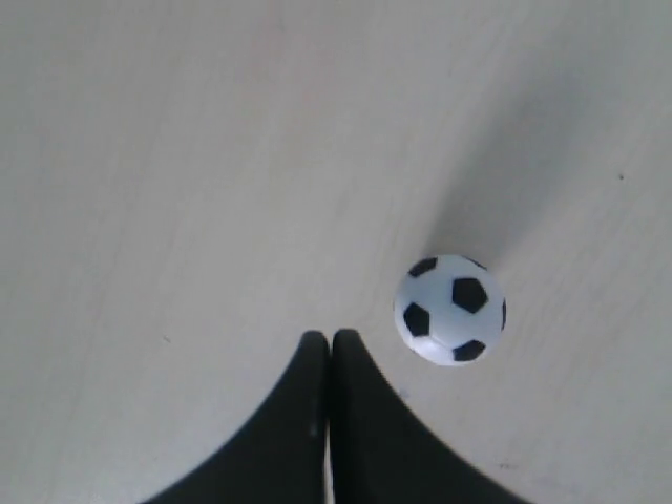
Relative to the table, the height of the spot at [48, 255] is 0 millimetres.
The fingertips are 69 millimetres off the table.
